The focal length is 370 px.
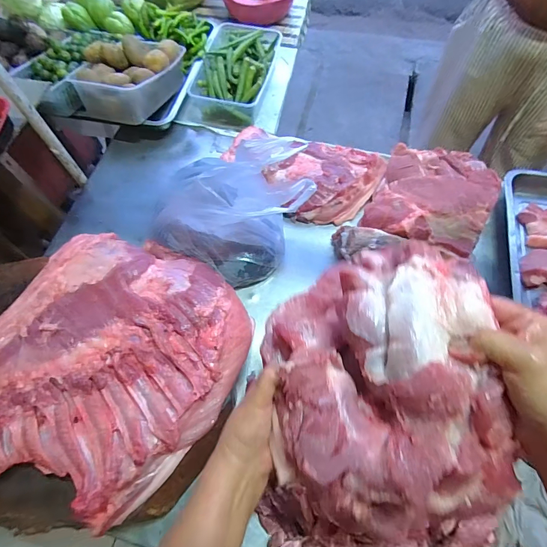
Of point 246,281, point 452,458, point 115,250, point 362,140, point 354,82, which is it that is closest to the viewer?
point 452,458

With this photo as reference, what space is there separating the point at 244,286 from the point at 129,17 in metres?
0.75

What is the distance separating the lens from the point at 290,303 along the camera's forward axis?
42.8cm

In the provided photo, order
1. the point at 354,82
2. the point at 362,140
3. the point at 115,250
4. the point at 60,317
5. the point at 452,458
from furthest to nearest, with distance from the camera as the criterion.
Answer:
the point at 354,82, the point at 362,140, the point at 115,250, the point at 60,317, the point at 452,458

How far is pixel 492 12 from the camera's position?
2.888ft

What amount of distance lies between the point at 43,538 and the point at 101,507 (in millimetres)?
993

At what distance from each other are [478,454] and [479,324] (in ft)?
0.33

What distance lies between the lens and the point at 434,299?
0.31 meters

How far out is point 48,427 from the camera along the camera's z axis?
0.45 metres

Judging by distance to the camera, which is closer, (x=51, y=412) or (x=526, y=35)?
(x=51, y=412)

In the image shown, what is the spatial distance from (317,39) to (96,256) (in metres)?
2.13

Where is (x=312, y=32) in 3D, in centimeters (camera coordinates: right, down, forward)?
(23.3, -144.9, 219.5)

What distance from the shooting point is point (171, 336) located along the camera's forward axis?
496 millimetres

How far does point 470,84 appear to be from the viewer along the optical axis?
3.333ft

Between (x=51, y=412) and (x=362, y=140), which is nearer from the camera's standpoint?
(x=51, y=412)

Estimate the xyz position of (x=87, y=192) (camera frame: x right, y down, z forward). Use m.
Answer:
(-0.390, -0.171, 0.765)

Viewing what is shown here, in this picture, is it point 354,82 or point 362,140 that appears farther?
point 354,82

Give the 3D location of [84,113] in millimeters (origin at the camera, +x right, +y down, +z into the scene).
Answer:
(-410, -346, 793)

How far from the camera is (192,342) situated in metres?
0.49

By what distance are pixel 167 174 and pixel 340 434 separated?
66.1cm

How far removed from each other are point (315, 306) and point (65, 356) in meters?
0.33

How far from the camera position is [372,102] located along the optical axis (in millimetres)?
1900

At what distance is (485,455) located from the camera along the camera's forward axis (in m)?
0.28
